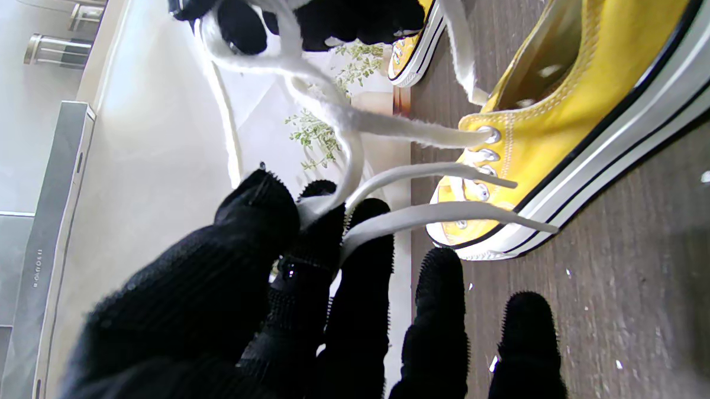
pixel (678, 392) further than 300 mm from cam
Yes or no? No.
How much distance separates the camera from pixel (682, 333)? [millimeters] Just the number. 116
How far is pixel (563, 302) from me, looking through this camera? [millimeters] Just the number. 173
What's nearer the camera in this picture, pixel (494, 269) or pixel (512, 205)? pixel (512, 205)
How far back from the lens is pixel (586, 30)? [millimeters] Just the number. 106
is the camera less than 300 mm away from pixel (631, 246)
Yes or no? Yes.
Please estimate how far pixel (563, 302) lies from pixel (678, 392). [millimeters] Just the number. 61
